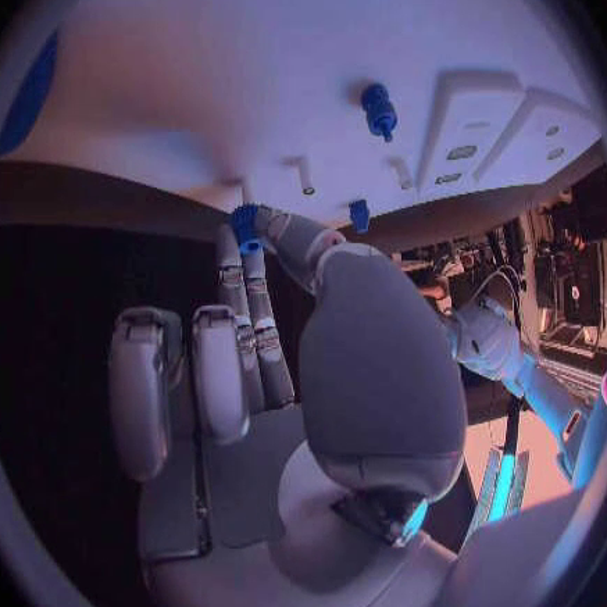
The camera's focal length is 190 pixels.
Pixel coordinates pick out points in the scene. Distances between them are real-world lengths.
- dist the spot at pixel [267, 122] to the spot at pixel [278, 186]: 0.058 meters
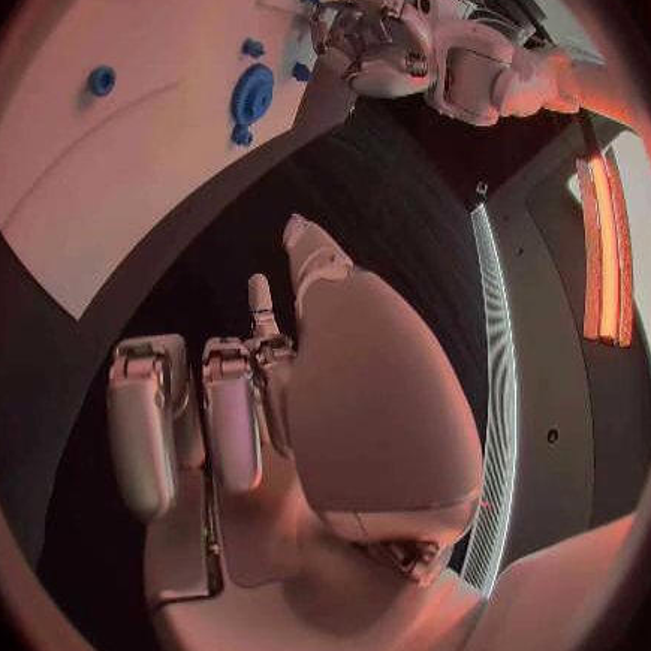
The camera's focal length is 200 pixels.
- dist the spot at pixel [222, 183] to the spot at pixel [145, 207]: 0.141 meters
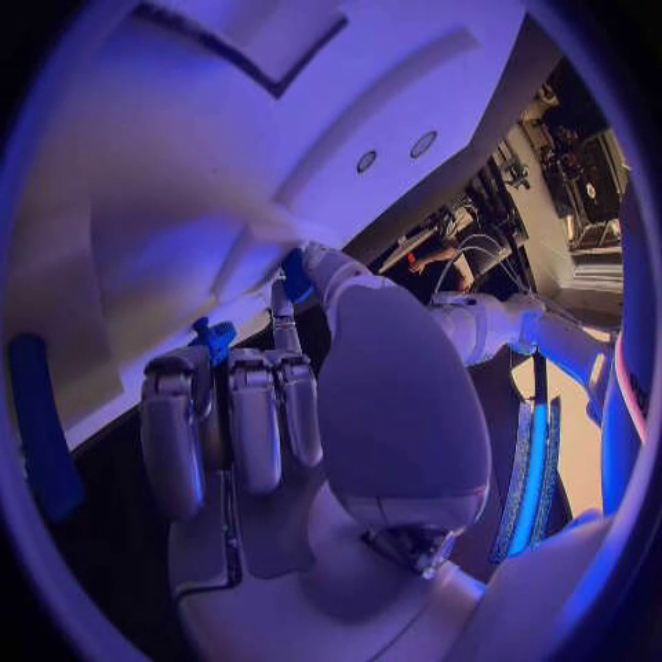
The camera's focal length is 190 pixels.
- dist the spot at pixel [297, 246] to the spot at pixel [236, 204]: 0.063 meters
